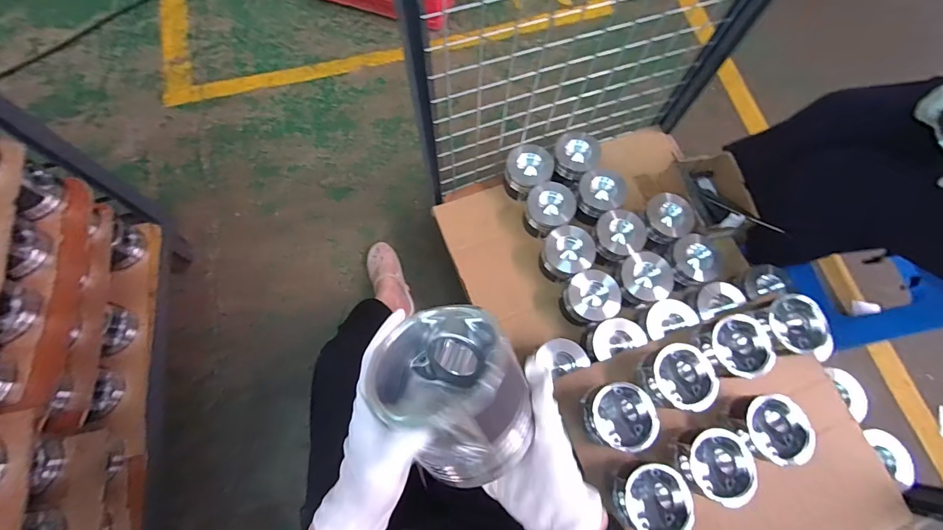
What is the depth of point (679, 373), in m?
0.717
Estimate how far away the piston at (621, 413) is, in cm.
72.3
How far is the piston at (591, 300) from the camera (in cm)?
89.9
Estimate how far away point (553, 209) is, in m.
0.921
